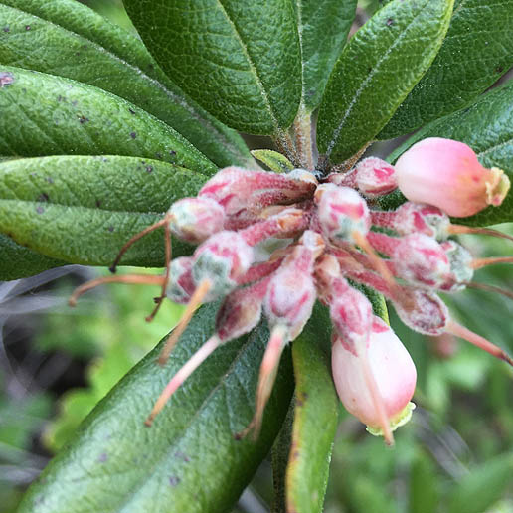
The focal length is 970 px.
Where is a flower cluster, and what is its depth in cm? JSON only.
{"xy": [334, 262], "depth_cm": 9.5}
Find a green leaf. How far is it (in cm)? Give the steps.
Position in the image: (311, 418)
Edge pixels: (305, 511), (319, 306)
Size in the image = √((319 − 305)² + (511 − 306)²) = 205 px
Real size ≈ 1.9 cm
Depth = focal length × real size ÷ size in the image = 970 × 1.9 ÷ 205 = 9.0 cm
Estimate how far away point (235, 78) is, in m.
0.107
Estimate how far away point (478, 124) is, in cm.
10.8
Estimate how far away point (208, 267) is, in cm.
8.8
